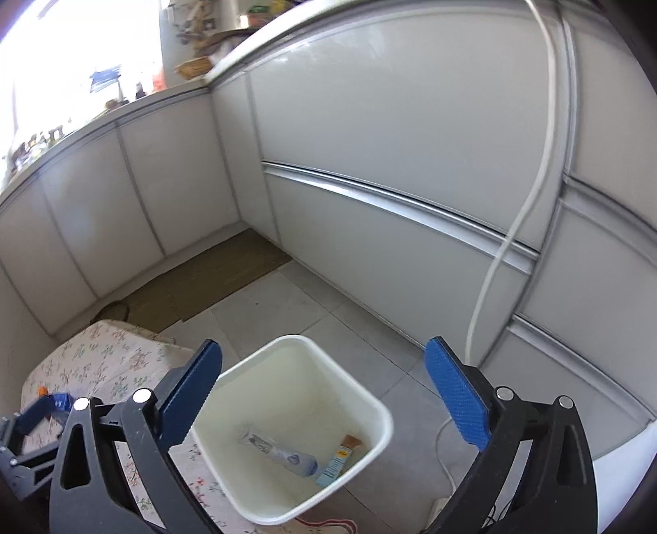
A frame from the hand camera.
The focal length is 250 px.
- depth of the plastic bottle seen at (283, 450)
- Looks like 37.3 cm.
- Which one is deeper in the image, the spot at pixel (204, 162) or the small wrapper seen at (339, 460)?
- The spot at pixel (204, 162) sits farther back.
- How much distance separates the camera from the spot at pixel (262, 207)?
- The spot at pixel (262, 207) sits about 86.1 cm away.
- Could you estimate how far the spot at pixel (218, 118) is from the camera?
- About 81.5 cm from the camera.
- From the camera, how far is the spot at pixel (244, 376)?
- I'd estimate 34.5 cm.
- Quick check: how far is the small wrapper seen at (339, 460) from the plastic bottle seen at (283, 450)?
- That's roughly 10.2 cm.
